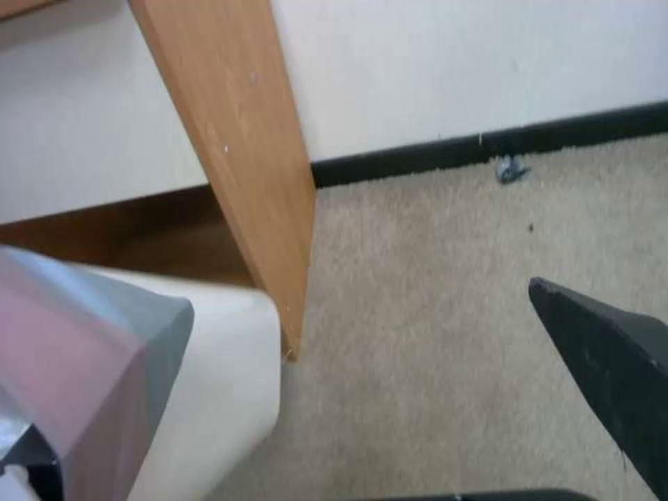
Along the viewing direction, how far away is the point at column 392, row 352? Approximately 0.534 m.
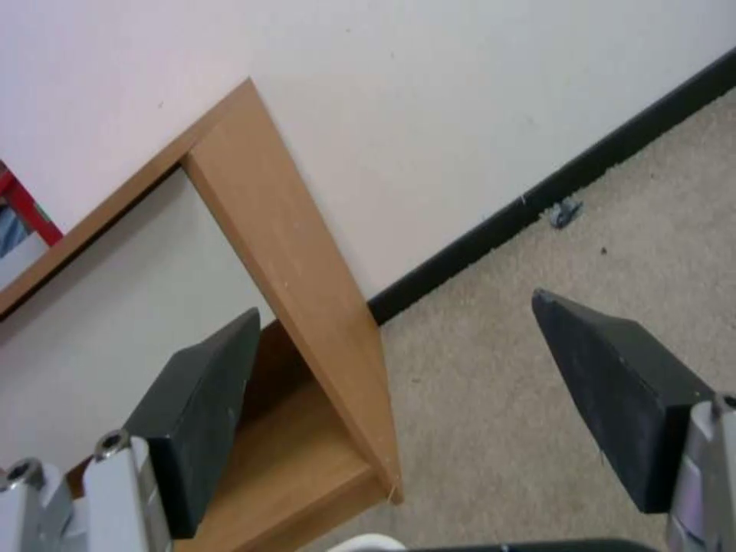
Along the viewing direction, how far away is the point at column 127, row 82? Approximately 0.623 m.
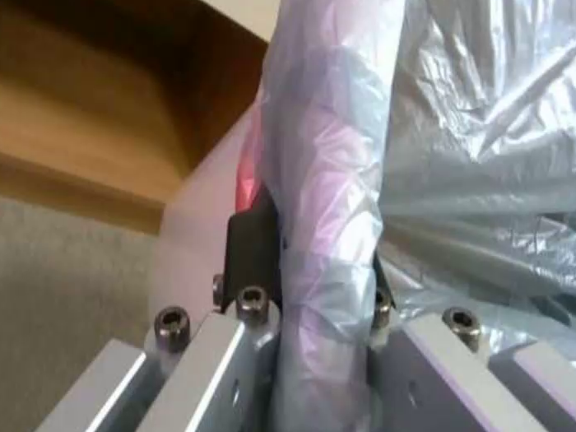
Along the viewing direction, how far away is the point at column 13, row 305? Approximately 0.392 m.
